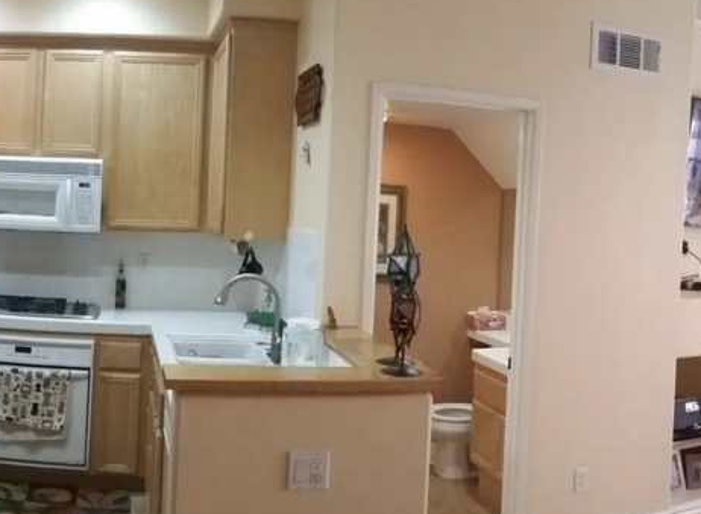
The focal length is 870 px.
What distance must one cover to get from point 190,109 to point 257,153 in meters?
0.74

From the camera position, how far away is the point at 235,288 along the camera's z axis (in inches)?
195

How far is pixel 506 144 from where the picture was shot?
5629 millimetres

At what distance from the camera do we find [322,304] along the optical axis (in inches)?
132

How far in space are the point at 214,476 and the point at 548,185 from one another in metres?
2.11

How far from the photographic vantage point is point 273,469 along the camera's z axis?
7.64ft

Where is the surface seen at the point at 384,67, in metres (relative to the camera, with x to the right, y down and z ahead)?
(0.13, -0.72, 3.40)

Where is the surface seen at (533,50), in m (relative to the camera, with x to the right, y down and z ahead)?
(0.76, -0.85, 3.71)

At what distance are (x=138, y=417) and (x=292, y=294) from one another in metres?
1.11

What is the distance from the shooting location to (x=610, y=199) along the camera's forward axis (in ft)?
13.0

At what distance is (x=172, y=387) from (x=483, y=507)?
2.72m

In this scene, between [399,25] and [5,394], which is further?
[5,394]

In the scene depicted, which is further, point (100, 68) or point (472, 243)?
point (472, 243)

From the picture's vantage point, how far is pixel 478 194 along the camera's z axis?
6.11 m

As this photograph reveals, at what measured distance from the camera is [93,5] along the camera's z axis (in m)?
4.60

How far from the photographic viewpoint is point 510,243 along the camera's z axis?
6.08 m

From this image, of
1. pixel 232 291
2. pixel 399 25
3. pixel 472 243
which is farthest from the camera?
pixel 472 243

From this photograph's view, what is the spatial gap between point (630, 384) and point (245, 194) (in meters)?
2.01

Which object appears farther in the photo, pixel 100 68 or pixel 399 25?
pixel 100 68

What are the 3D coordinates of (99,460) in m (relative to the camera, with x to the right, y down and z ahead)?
(-1.30, 1.05, 4.36)

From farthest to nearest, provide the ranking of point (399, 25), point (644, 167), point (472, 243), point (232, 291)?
point (472, 243) → point (232, 291) → point (644, 167) → point (399, 25)

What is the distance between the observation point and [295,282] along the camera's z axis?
154 inches

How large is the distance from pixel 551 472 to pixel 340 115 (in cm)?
181
